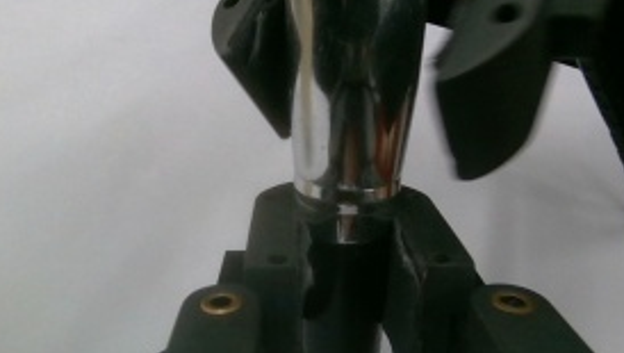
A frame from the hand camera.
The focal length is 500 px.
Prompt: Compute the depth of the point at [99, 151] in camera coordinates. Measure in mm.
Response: Roughly 256 mm

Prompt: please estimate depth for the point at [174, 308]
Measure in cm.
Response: Roughly 19.0 cm

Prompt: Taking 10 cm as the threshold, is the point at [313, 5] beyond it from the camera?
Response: Nope

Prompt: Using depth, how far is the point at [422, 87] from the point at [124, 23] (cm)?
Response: Roughly 23.3 cm

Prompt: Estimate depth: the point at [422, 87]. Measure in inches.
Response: Roughly 14.9 in

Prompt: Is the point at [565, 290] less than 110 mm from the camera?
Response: Nope

